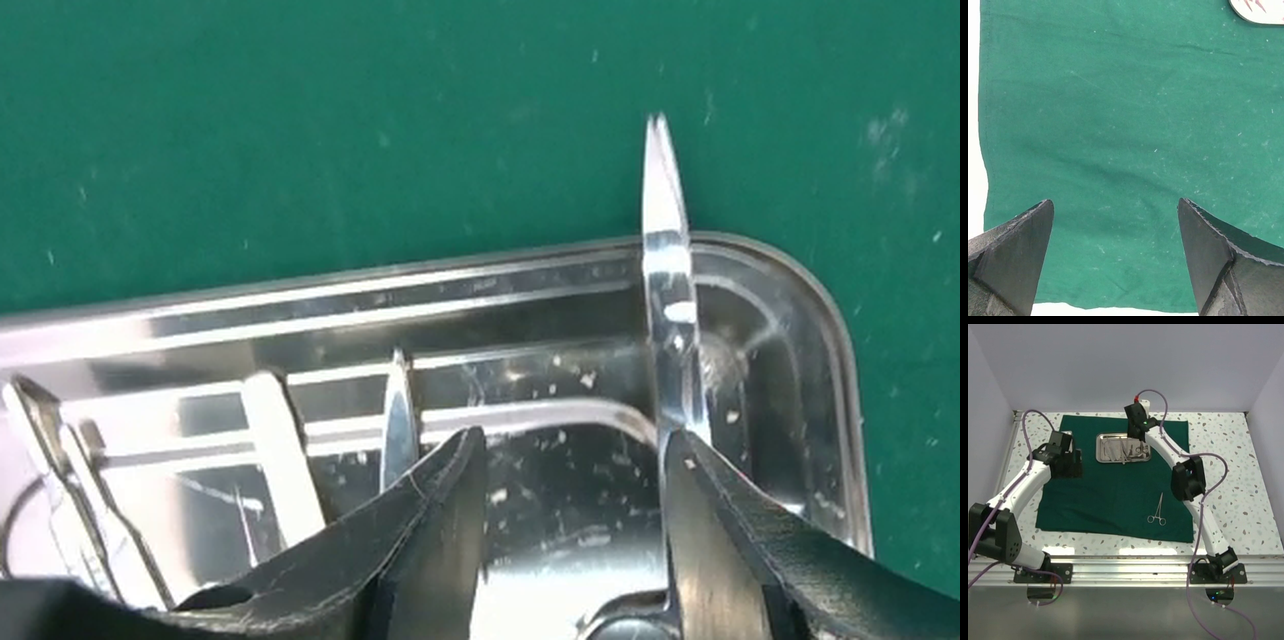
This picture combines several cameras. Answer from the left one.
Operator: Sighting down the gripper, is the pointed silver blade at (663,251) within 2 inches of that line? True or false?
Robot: true
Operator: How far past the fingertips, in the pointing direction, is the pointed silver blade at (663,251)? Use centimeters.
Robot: 4.9 centimeters
